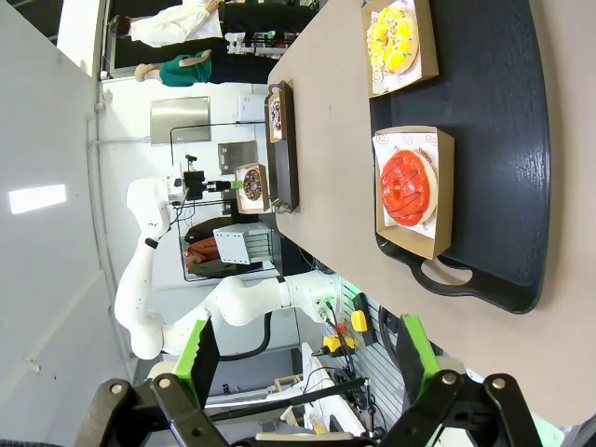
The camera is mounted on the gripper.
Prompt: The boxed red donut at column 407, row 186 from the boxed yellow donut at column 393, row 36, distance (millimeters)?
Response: Straight line: 189mm.

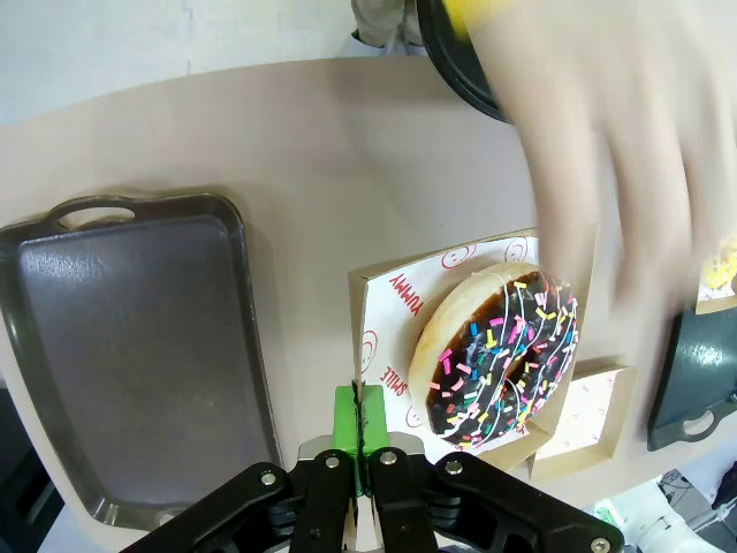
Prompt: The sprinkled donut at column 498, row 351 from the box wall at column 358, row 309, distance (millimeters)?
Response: Straight line: 59mm.

